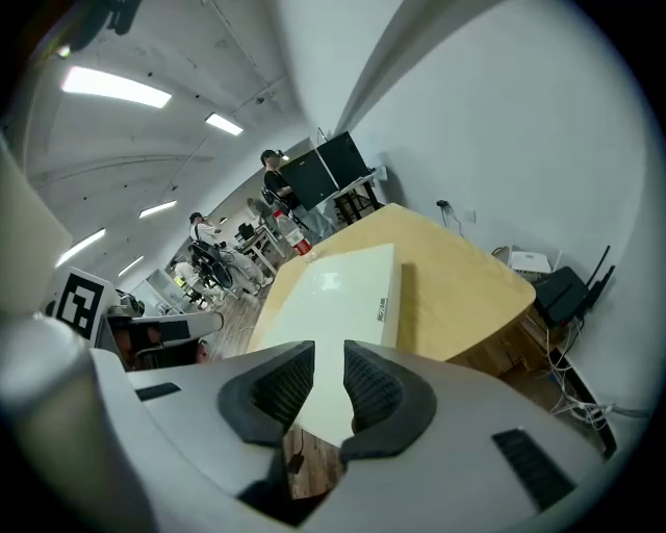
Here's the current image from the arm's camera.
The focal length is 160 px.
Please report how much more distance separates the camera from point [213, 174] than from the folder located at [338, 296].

How much farther point [213, 174] is than the folder located at [338, 296] from the camera: 3.22 m.

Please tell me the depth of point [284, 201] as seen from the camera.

The distance from the camera to point [284, 201] comes out to 1.66 m.

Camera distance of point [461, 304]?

From where the picture was taken, point [461, 304] is about 0.19 m away.

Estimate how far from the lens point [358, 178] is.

In camera coordinates, point [358, 178] has a depth of 1.43 m.

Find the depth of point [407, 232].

The distance from the camera to point [407, 232] comes out to 0.40 m.

